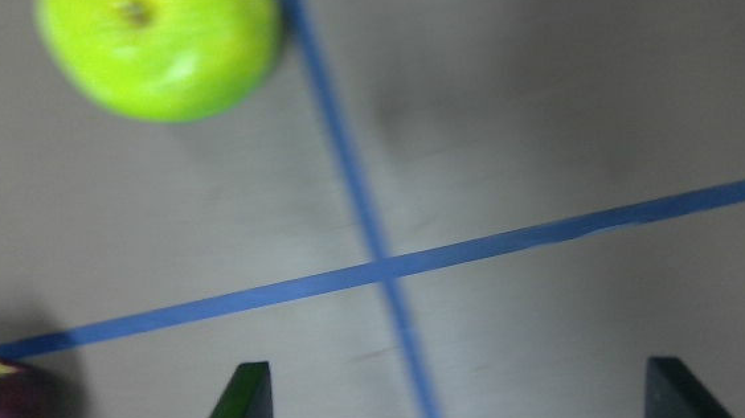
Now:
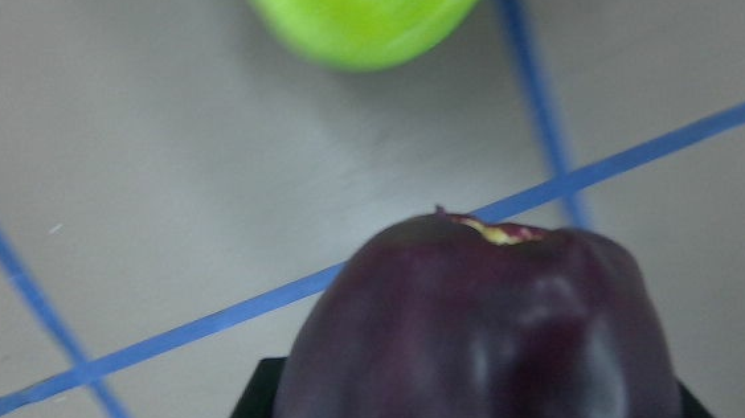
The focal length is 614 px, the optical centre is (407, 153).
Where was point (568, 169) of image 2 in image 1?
[386, 256]
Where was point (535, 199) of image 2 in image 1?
[353, 279]
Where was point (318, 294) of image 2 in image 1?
[143, 335]
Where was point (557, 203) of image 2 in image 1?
[377, 286]
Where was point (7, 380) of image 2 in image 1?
out of view
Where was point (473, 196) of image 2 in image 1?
[295, 265]
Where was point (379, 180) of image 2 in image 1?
[209, 235]
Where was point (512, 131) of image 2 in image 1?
[335, 209]
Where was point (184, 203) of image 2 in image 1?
[36, 225]
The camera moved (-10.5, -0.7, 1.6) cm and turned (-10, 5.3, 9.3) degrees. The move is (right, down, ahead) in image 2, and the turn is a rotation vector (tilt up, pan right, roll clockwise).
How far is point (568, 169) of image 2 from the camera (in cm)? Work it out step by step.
Match in image 1: (386, 256)
Lens distortion: small
Without the rotation = (386, 256) rotated by (10, -5.3, -9.3) degrees = (338, 155)
Parallax in x = 338 − 568 = -230 px
Pixels from centre = 338 − 407 = -69 px
Depth = (focal length × move right − pixels from centre × move ahead) ÷ parallax = (614 × (-10.5) − (-69) × 1.6) ÷ (-230) = (-6447 − (-110.4)) ÷ (-230) = -6336.6 ÷ (-230) = 27.6 cm
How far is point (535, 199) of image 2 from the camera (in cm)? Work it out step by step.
Match in image 1: (353, 279)
Lens distortion: small
Without the rotation = (353, 279) rotated by (10, -5.3, -9.3) degrees = (309, 183)
Parallax in x = 309 − 535 = -226 px
Pixels from centre = 309 − 407 = -98 px
Depth = (focal length × move right − pixels from centre × move ahead) ÷ parallax = (614 × (-10.5) − (-98) × 1.6) ÷ (-226) = (-6447 − (-156.8)) ÷ (-226) = -6290.2 ÷ (-226) = 27.8 cm
